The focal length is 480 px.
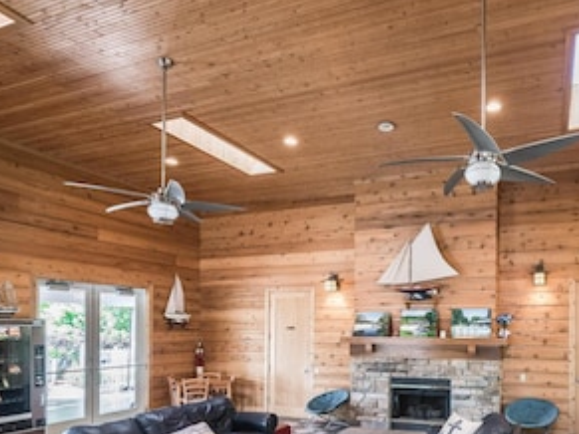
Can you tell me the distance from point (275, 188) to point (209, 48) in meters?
3.55

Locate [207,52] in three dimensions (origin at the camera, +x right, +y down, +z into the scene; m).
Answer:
(-0.53, -1.19, 4.11)

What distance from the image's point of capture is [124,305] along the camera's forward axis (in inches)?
304

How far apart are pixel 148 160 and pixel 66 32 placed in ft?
8.99

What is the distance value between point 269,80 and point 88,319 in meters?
4.54

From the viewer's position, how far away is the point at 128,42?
413 centimetres

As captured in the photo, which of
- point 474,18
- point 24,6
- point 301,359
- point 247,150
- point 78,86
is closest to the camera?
point 474,18

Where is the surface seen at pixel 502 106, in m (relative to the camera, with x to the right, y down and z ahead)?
(1.98, -1.01, 4.30)

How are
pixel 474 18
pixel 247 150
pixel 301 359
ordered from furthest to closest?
pixel 301 359 → pixel 247 150 → pixel 474 18

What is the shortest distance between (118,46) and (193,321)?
17.6ft

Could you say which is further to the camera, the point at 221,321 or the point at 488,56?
the point at 221,321

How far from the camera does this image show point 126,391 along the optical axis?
24.7 feet

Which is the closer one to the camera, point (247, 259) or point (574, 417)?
point (574, 417)

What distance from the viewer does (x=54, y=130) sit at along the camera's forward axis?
606cm

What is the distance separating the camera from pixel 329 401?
6519 mm

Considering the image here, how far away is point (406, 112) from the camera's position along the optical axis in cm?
467

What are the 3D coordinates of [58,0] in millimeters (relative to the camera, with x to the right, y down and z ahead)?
(-1374, -1317, 3752)

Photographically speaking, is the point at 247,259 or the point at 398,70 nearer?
the point at 398,70

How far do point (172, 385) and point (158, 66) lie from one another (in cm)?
515

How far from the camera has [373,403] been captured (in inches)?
249

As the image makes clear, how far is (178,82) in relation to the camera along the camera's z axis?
15.2ft

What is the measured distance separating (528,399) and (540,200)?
8.72ft

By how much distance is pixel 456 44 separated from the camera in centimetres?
354
